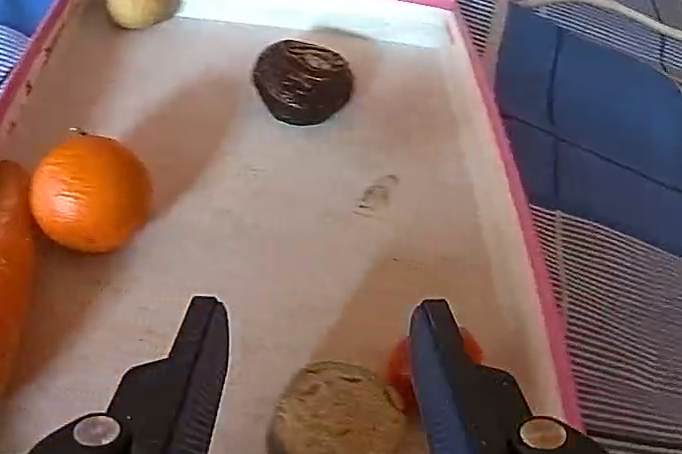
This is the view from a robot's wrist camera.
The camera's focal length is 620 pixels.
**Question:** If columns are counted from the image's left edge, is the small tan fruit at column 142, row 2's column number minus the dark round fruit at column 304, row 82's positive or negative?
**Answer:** Negative

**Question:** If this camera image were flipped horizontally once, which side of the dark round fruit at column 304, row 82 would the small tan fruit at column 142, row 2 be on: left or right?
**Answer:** Right

